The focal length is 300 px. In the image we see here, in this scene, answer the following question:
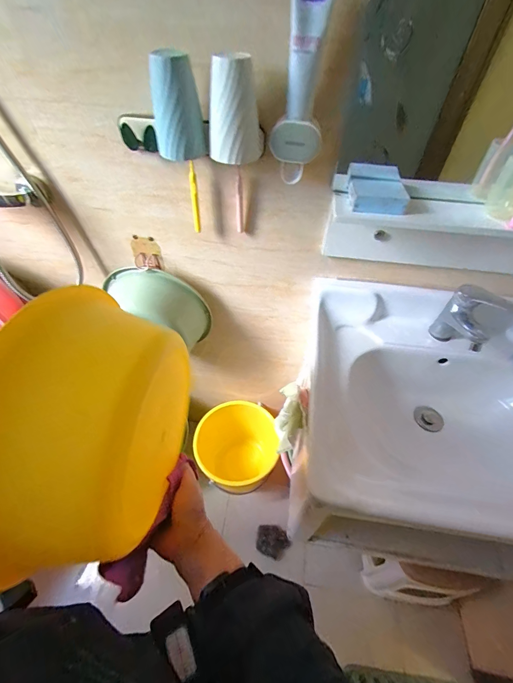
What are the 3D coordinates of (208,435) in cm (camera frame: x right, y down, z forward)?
(-21.1, 41.2, 132.7)

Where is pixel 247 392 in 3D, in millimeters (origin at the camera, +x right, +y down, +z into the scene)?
(-35, 198, 1171)

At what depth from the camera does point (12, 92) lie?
53.1 centimetres

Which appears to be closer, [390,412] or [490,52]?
[390,412]

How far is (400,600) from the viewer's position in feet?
3.12

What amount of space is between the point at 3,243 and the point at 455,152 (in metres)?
2.15

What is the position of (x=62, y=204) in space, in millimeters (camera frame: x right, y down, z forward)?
(-428, -301, 666)

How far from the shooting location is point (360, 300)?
0.70 metres

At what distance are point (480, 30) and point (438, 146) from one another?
0.47m

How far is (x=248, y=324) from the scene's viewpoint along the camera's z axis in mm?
891

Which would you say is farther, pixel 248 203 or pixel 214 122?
pixel 248 203

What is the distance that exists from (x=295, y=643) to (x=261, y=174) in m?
0.64

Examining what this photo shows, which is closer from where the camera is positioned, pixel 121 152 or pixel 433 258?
pixel 121 152

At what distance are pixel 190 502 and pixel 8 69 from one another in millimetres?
726

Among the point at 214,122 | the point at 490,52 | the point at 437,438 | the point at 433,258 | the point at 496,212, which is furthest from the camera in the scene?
the point at 490,52

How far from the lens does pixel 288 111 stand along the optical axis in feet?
1.52

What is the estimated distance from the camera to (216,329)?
0.95 meters

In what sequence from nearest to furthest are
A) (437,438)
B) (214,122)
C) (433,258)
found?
(214,122) < (433,258) < (437,438)

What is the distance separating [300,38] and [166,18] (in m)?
0.21

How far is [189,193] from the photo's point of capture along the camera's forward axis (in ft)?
1.98

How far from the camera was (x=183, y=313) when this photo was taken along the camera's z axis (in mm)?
843

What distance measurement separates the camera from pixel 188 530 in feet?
1.15

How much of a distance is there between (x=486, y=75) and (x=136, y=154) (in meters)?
1.85
